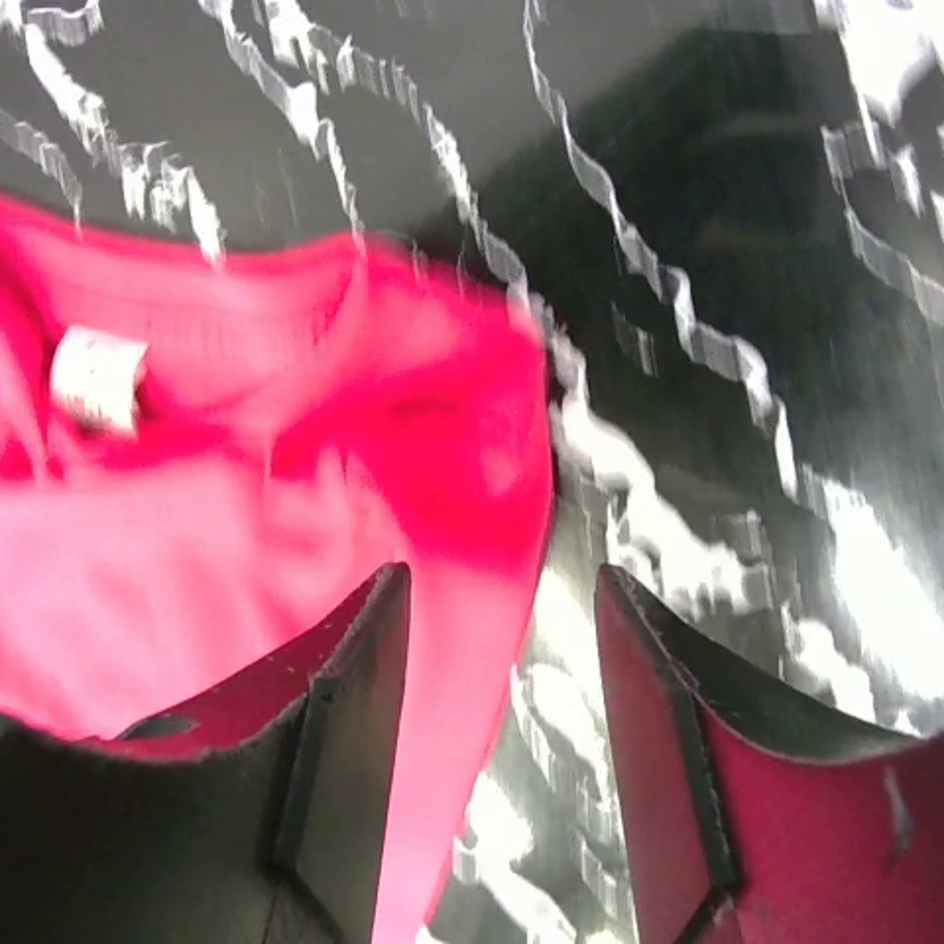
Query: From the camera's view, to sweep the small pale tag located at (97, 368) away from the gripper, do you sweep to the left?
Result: yes
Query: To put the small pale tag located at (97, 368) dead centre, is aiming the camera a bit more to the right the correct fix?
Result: no
